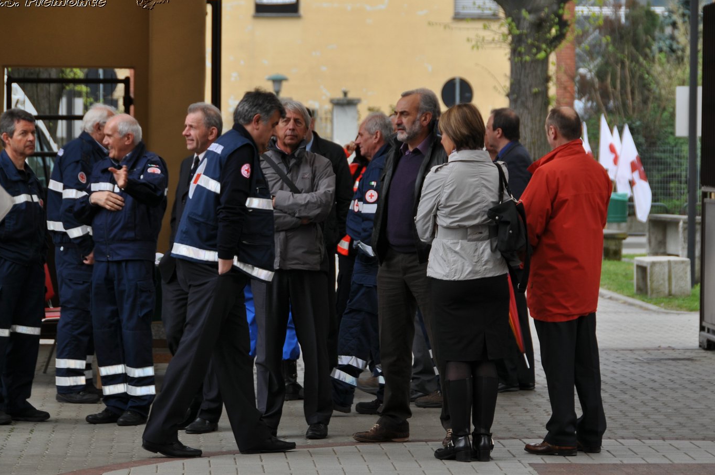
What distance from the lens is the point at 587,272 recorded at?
12.1m

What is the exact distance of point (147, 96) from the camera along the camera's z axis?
18779 millimetres

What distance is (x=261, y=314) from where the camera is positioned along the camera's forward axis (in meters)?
13.3

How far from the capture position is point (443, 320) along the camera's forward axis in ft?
38.5

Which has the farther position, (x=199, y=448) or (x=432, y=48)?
(x=432, y=48)

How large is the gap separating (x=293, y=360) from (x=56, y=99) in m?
8.26

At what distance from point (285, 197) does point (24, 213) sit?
186 centimetres

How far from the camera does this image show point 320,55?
6001cm

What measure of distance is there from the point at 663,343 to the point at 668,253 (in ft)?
61.2

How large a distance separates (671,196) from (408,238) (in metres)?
46.0

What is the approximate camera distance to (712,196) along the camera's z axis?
2092cm

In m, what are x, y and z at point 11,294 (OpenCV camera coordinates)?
(-2.35, 0.39, 14.08)

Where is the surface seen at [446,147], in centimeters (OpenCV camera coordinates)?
(51, -51, 1189)

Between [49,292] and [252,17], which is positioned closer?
[49,292]

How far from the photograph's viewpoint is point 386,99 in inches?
2384

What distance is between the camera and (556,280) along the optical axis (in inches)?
474

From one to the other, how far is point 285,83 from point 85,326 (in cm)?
4695

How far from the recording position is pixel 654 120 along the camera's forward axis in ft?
213

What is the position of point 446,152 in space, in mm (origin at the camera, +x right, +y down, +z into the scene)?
(524, -497, 12161)

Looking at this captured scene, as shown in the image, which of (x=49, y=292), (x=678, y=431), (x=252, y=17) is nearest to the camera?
(x=678, y=431)

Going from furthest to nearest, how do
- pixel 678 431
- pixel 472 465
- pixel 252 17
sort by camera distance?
pixel 252 17 > pixel 678 431 > pixel 472 465

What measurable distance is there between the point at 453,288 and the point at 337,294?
472cm
